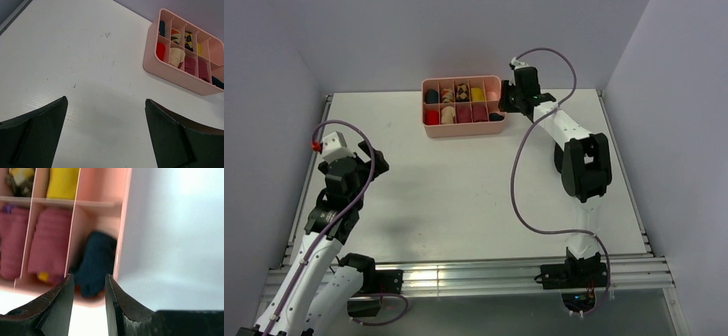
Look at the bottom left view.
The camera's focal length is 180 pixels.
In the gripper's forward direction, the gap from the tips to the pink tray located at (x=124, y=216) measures 73 mm.
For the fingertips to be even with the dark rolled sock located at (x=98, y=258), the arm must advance 60 mm.
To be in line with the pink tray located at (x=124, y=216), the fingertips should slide 35 mm to the right.
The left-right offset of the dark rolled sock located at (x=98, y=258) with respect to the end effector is 9 mm to the right.
